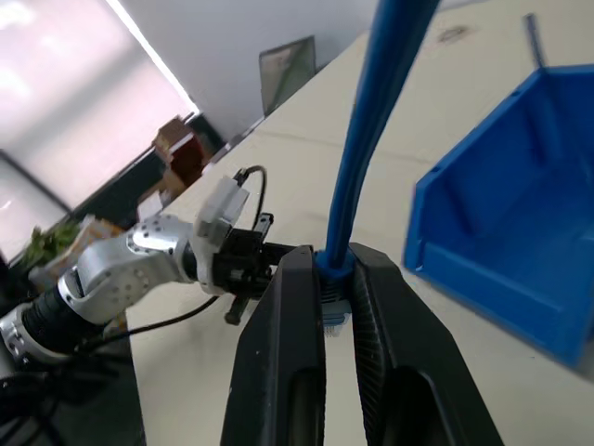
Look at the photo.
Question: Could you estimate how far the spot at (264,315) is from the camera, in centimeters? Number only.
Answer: 6.8

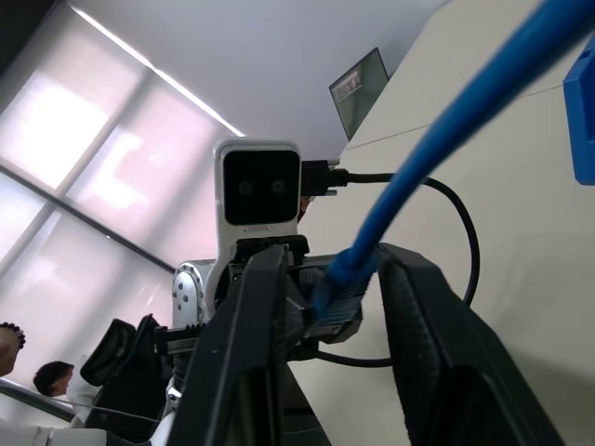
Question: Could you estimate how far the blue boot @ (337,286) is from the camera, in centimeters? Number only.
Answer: 10.0

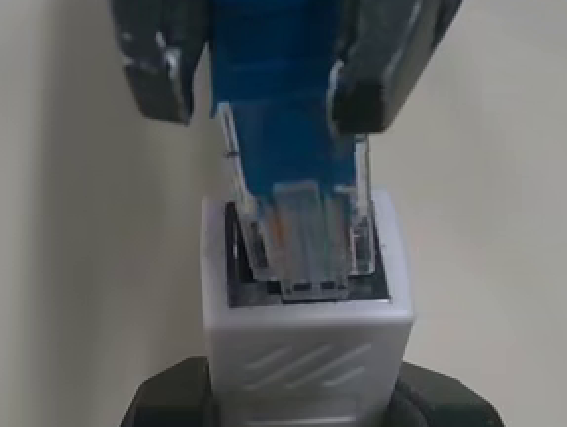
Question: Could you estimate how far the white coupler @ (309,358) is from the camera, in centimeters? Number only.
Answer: 7.7

